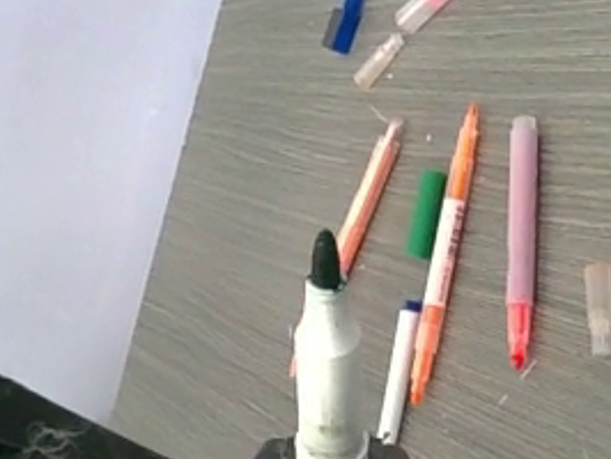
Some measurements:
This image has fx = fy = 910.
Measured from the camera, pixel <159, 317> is 66.3cm away.
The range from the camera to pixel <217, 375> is 56.9cm.
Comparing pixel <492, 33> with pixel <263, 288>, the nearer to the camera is pixel <492, 33>.
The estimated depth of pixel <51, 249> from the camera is 71.0cm.
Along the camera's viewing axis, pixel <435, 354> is 39.9cm out.
